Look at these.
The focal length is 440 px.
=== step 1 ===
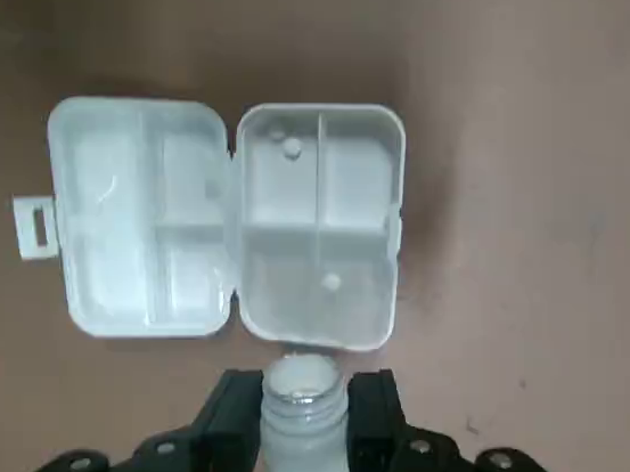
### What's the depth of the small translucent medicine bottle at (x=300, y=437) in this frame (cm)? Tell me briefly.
11.7 centimetres, roughly.

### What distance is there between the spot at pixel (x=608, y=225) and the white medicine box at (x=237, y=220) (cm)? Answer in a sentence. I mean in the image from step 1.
They're about 17.6 centimetres apart.

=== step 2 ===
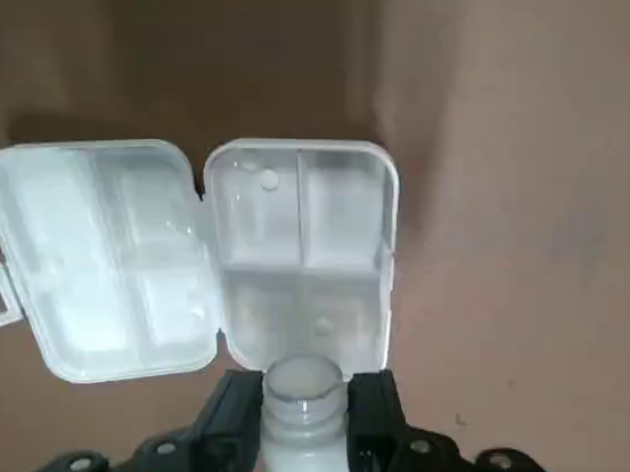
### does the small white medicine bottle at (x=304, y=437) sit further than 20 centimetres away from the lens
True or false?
false

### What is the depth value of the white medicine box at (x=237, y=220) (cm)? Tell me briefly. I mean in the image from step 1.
About 20.6 centimetres.

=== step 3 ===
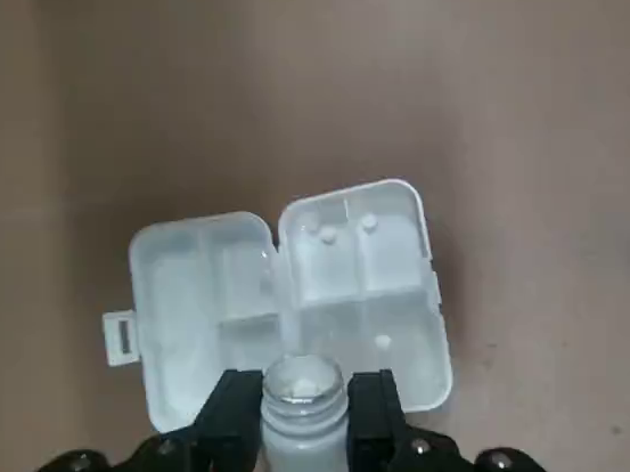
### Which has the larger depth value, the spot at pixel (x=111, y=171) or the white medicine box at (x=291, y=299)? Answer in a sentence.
The spot at pixel (x=111, y=171) is further away.

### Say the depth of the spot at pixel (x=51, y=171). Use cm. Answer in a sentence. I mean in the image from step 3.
It's roughly 27.8 centimetres from the lens.

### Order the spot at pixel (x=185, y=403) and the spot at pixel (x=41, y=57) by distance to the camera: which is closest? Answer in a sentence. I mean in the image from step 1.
The spot at pixel (x=41, y=57) sits closer.

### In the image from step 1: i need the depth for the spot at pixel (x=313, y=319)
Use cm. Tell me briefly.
Somewhere near 20.6 centimetres.

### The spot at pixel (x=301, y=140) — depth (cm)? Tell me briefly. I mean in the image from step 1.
Estimated at 19.6 centimetres.

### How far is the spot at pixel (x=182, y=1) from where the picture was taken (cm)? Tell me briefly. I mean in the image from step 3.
26.6 centimetres from the camera.

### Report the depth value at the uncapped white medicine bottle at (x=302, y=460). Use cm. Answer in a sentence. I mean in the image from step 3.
I'd say 11.9 centimetres.

